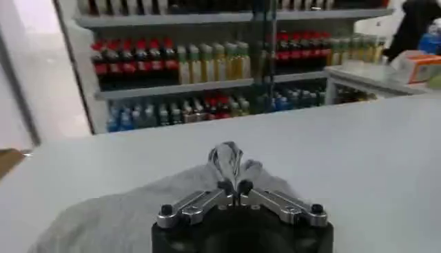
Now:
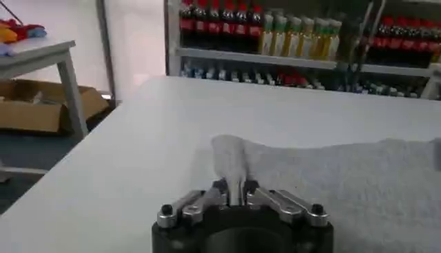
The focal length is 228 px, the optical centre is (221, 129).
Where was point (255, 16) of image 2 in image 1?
[169, 51]
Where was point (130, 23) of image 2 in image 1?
[44, 73]
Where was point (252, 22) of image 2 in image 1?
[167, 56]
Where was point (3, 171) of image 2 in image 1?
out of view
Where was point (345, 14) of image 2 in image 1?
[249, 36]
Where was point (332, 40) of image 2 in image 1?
[243, 60]
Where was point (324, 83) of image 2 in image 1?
[247, 98]
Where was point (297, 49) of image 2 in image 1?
[214, 74]
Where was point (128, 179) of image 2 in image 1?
out of view
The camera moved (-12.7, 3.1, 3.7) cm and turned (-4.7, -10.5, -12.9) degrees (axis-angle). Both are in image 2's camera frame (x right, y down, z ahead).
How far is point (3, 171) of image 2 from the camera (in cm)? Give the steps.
Match in image 1: out of view, so can't triangulate
Estimated depth ≈ 121.2 cm
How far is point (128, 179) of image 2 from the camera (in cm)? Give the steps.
Match in image 1: out of view, so can't triangulate
Estimated depth ≈ 23.1 cm
